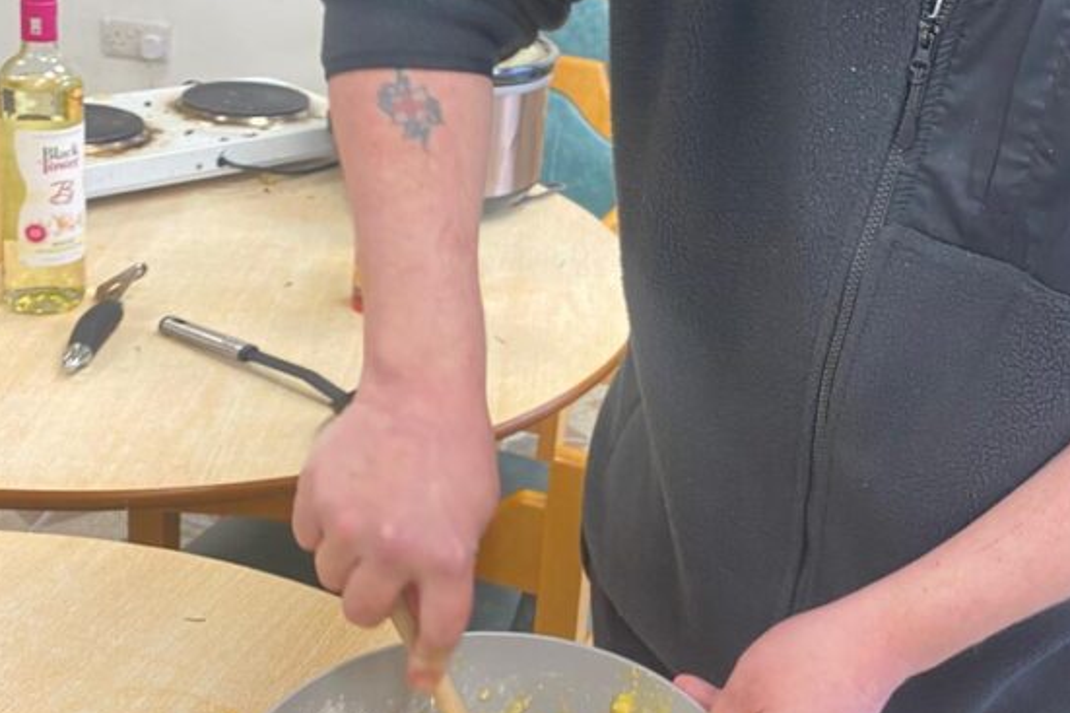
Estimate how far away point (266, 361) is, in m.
1.410
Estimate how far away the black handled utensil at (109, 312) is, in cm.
140.5
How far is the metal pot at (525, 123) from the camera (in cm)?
183.0
